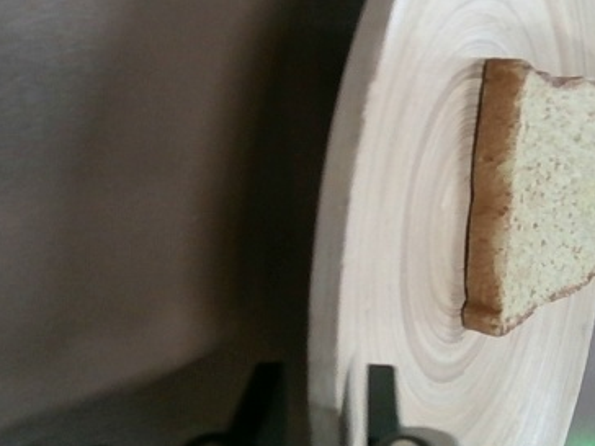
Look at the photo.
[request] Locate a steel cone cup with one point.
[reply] Steel cone cup not visible
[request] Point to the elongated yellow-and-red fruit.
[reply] Not in this picture
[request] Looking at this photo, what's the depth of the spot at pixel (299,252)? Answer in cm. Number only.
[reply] 19
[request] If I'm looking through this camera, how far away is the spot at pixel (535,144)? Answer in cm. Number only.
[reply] 26
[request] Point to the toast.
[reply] (556,198)
